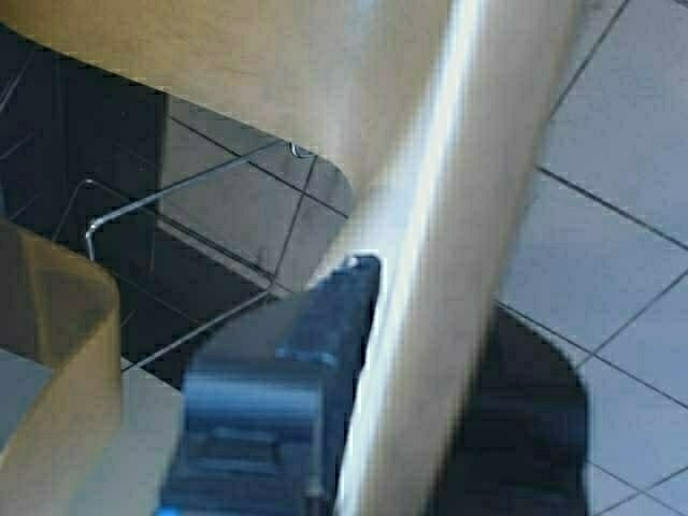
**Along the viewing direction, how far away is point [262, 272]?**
50.0 in.

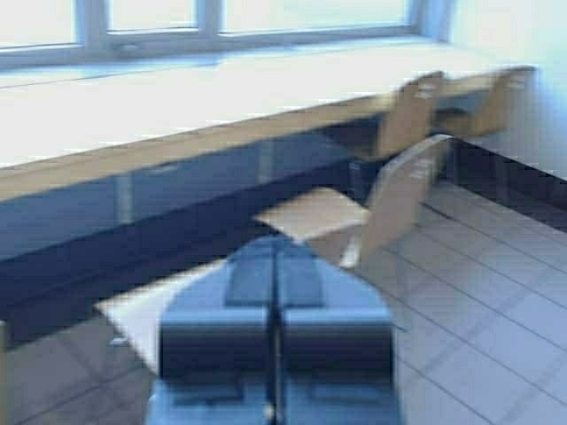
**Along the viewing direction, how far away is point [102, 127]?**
62.4 in.

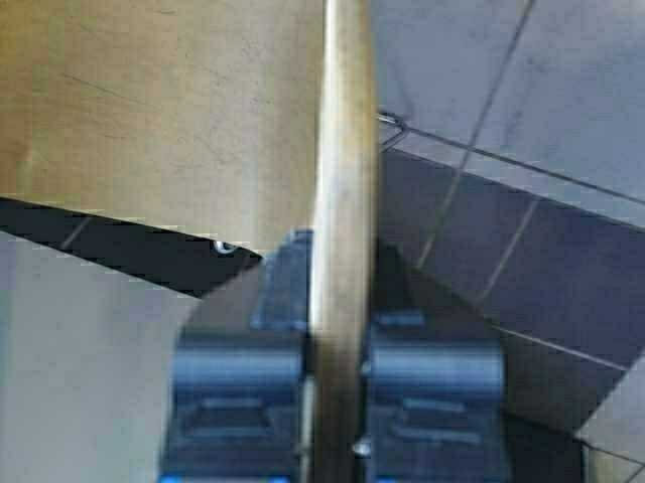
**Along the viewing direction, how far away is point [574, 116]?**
34.0 in.

